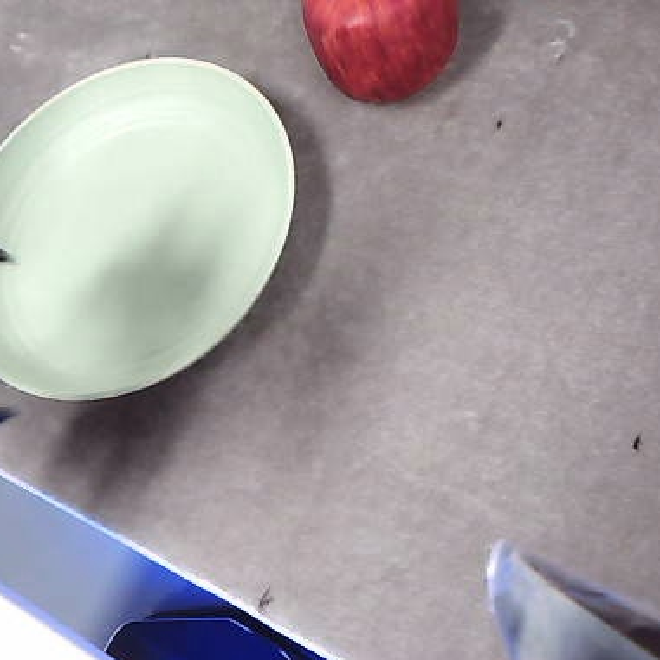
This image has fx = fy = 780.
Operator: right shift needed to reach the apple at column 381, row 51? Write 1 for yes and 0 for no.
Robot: 1
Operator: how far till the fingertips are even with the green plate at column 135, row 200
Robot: Approximately 0.34 metres.
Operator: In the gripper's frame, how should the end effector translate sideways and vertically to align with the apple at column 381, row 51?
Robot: Right: 0.07 metres / up: 0.10 metres.
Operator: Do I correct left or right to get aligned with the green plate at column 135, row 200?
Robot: Left.
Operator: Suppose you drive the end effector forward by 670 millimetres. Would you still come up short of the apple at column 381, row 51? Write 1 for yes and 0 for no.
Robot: 0
